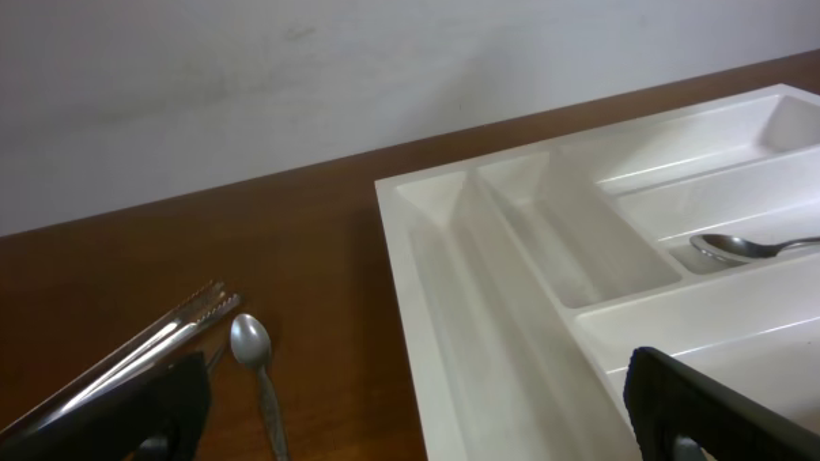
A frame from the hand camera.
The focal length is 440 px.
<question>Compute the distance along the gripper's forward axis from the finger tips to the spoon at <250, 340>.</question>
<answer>7.0 inches</answer>
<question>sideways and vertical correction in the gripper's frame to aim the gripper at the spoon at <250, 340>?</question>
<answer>left: 4.9 inches / down: 5.9 inches</answer>
